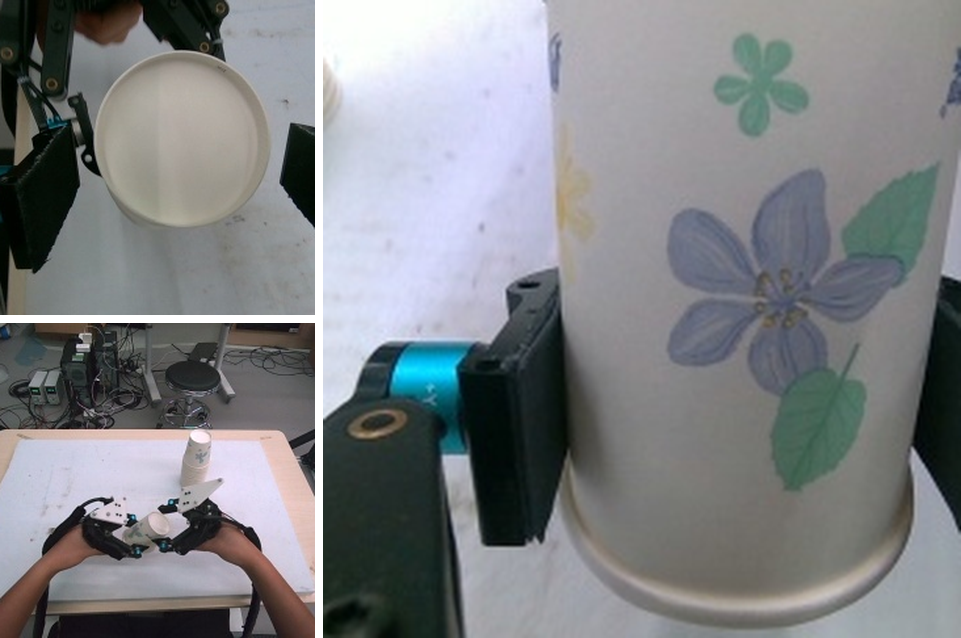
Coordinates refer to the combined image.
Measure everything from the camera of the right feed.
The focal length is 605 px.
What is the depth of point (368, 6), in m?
0.33
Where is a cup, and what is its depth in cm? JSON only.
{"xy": [743, 178], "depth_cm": 6.6}
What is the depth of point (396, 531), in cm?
5.5
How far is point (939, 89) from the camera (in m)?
0.07
